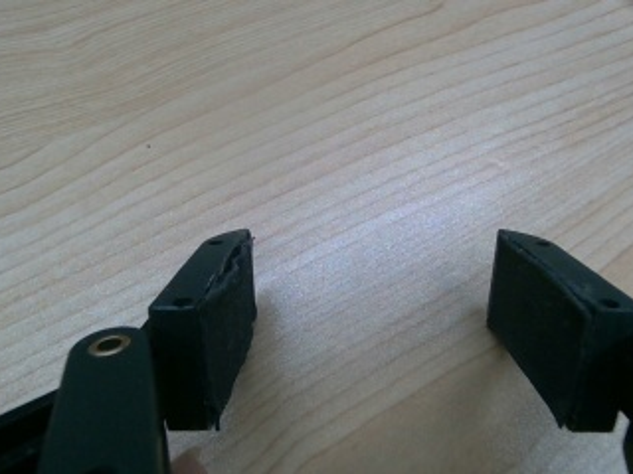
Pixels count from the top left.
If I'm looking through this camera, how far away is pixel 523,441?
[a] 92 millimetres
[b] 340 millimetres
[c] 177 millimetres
a
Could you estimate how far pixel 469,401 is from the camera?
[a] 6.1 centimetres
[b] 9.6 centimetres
b
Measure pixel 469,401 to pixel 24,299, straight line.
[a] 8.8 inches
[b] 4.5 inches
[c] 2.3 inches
b
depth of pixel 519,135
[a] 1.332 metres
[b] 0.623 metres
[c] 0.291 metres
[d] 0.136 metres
d
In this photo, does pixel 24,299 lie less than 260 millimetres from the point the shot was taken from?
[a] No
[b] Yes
b
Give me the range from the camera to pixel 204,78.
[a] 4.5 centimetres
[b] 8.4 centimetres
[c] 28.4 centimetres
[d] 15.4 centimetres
d
